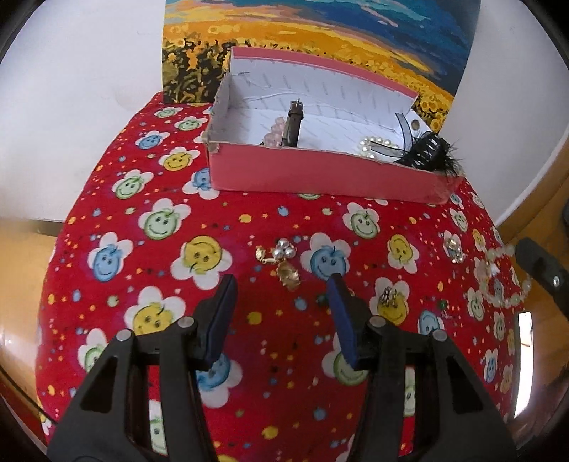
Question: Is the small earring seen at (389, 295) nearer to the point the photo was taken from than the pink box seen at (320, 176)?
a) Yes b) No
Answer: a

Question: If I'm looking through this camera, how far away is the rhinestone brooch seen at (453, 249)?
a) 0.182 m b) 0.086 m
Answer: a

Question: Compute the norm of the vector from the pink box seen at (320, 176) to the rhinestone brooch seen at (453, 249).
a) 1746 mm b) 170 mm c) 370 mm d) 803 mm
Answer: b

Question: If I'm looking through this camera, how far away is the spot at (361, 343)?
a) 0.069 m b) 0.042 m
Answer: a

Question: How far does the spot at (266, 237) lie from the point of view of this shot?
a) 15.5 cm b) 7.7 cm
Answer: a

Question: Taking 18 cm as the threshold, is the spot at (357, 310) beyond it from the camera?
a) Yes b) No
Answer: b

